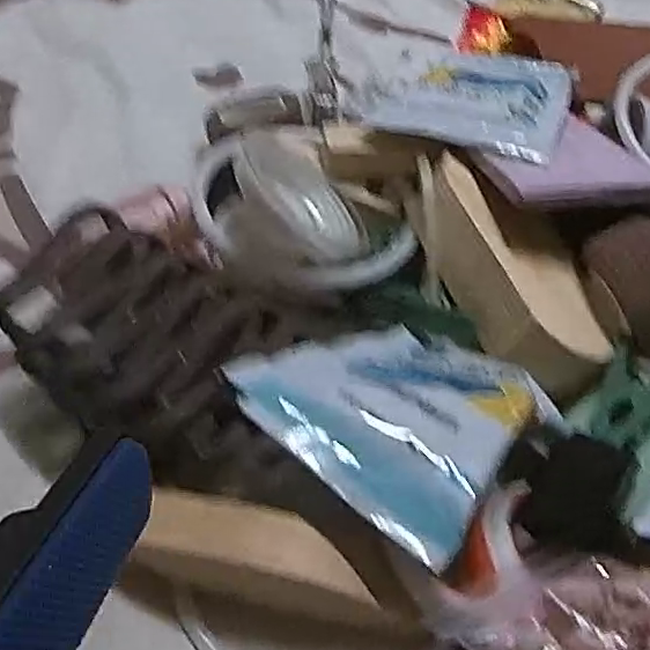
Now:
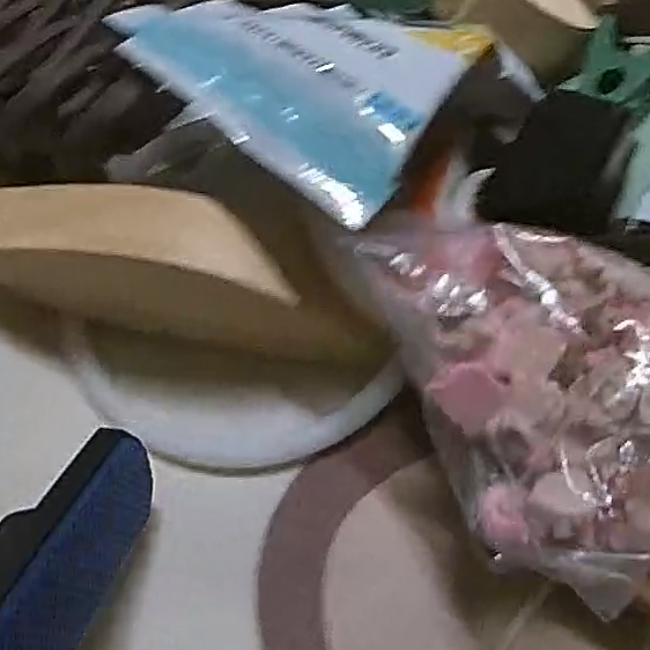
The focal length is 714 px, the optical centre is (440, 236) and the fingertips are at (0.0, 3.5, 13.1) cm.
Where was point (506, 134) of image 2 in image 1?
[536, 446]
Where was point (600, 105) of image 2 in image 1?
[611, 448]
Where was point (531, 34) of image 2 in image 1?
[560, 366]
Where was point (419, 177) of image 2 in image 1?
[476, 520]
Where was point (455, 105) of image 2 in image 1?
[504, 465]
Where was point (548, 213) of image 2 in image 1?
[570, 527]
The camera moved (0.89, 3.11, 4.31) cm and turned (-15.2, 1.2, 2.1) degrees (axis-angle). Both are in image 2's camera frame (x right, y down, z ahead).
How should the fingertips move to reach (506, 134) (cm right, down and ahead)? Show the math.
Same point in image 1: (536, 446)
Lens distortion: too large to triangulate
Depth by eye ~ 15.1 cm
Right of the camera = (x - centre x) * depth / focal length = (506 - 440) * 15.1 / 714 = 1.4 cm
Down from the camera = (y - centre y) * depth / focal length = (134 - 236) * 15.1 / 714 = -2.2 cm
From the fingertips = (right, down, depth) - fingertips = (1.4, -2.2, 15.1) - (0.0, 3.5, 13.1) = (1.4, -5.7, 2.0) cm
Between the fingers? no
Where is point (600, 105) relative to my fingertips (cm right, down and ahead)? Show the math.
Same point in image 1: (611, 448)
Lens distortion: too large to triangulate
Depth by eye ~ 14.5 cm
Right of the camera ~ 3.4 cm
Down from the camera ~ -2.7 cm
From the fingertips = (right, down, depth) - fingertips = (3.4, -2.7, 14.5) - (0.0, 3.5, 13.1) = (3.4, -6.2, 1.4) cm
Between the fingers? no
